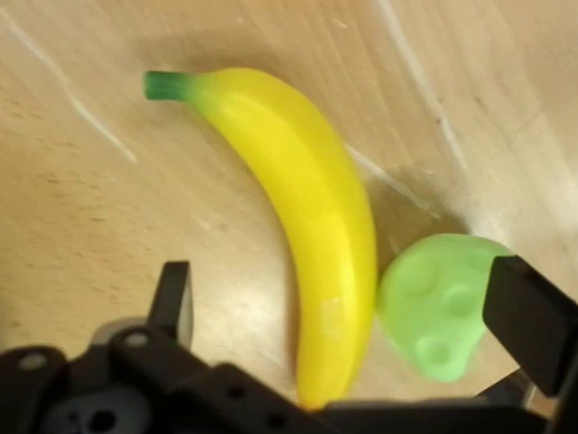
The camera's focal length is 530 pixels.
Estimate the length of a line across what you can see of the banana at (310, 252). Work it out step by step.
True size ≈ 13.5 cm
Opposite edges: (219, 70), (363, 356)
Size in the image = √((363 - 219)² + (356 - 70)²) = 320 px
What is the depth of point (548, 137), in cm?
24.7
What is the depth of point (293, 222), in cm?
21.3
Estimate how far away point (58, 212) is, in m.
0.231
